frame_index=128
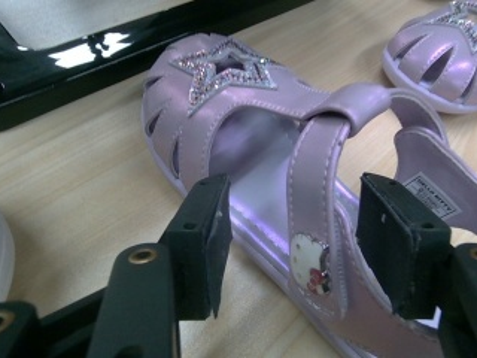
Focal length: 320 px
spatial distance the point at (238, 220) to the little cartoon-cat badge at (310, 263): 0.052 m
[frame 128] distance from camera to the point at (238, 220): 0.133 m
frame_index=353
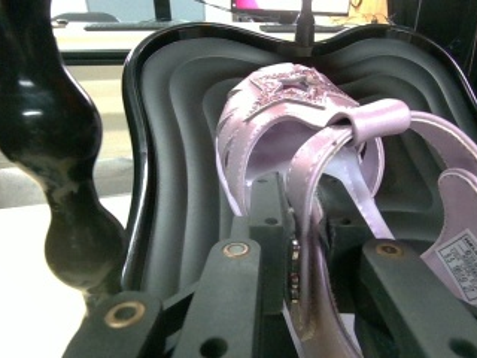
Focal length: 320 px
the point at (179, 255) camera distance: 0.172 m
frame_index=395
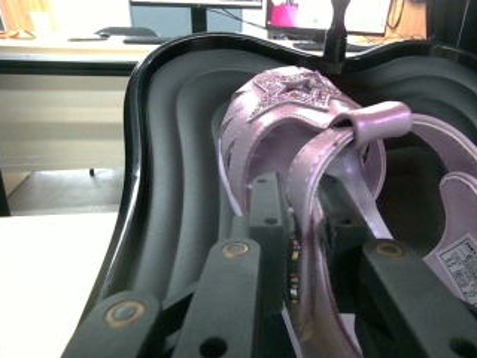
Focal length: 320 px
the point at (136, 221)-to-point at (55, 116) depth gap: 1.190 m
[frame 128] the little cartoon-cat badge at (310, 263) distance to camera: 0.084 m
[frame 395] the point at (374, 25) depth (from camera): 1.433 m
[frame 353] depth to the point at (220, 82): 0.245 m
